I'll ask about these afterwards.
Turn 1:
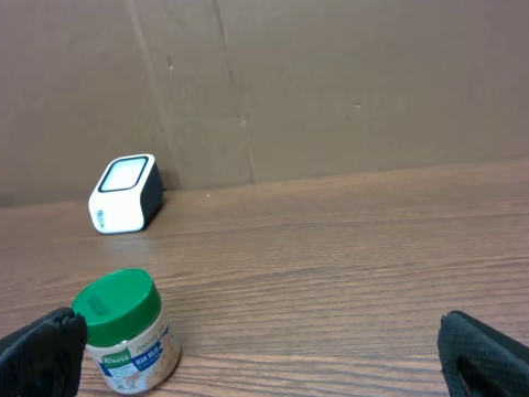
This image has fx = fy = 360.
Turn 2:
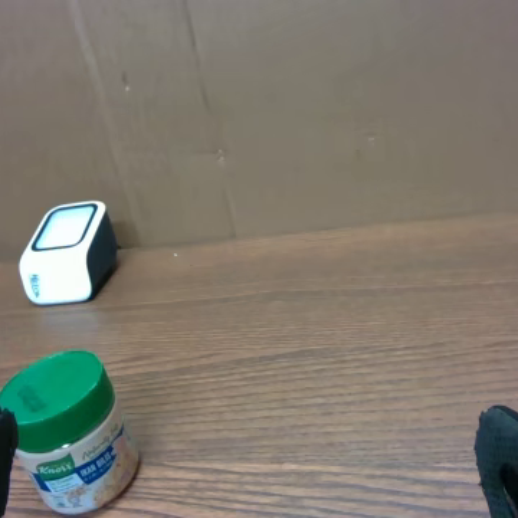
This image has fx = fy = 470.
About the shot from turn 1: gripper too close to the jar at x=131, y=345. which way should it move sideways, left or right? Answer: Right
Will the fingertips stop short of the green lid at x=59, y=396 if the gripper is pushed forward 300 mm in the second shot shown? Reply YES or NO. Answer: NO
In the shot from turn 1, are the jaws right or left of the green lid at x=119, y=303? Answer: Right
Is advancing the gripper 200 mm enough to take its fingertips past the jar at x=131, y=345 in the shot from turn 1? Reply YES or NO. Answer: YES
